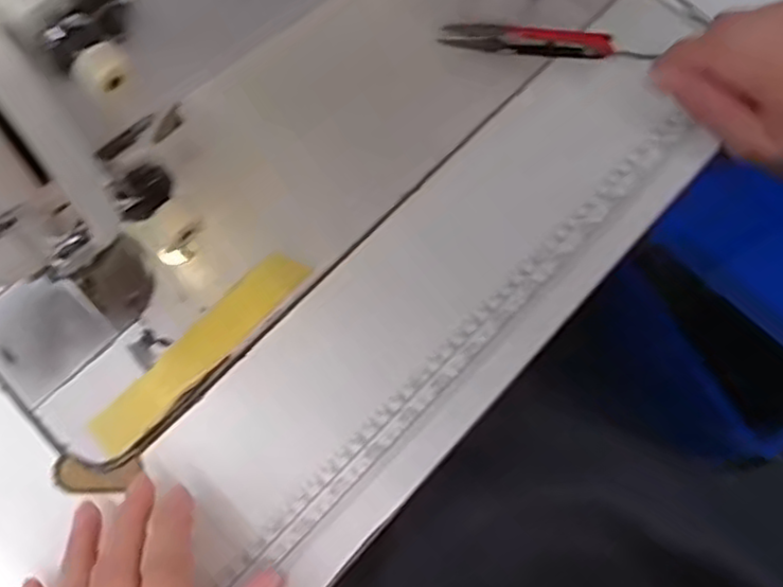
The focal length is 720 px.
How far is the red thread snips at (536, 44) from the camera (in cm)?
44.4
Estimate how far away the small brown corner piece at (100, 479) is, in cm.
36.1
